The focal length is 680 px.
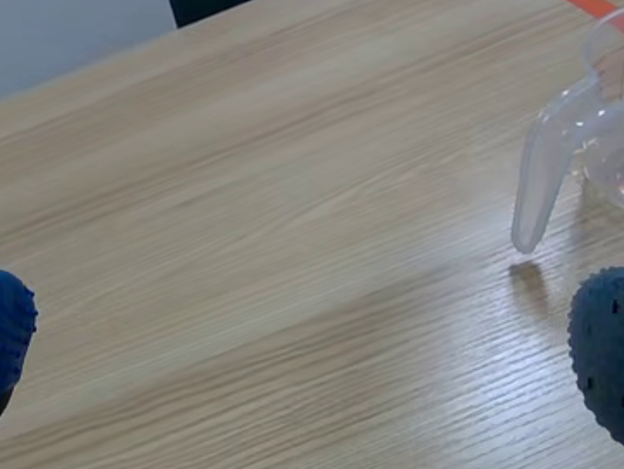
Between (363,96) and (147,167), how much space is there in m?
0.17

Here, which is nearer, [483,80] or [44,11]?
[483,80]

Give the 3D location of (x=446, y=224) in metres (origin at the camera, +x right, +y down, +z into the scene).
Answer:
(0.081, -0.006, 0.423)

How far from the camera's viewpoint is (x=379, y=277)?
15.91 inches

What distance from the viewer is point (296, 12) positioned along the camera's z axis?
63.5 centimetres

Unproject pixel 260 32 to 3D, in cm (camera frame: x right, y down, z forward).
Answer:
(-4.8, -18.4, 62.7)

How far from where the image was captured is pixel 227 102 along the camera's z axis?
1.832ft

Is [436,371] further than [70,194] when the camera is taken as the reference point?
No

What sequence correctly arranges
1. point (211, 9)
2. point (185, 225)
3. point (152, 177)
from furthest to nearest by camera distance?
1. point (211, 9)
2. point (152, 177)
3. point (185, 225)

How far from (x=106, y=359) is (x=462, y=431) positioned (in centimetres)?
20.9

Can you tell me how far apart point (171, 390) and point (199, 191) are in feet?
0.54

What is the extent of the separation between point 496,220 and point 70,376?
0.894 ft

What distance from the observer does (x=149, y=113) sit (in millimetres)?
571

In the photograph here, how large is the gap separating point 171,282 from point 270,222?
7.7cm

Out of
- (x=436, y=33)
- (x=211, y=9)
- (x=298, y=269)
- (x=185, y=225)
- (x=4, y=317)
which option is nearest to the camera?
(x=4, y=317)

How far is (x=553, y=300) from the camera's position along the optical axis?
37.1cm

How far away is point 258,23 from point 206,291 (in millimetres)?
317

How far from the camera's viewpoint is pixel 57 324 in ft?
1.39

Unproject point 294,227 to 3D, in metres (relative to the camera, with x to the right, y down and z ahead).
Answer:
(-0.012, -0.004, 0.445)

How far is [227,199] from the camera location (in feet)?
1.56

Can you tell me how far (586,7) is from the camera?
1.800ft

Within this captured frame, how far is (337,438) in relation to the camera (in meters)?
0.34
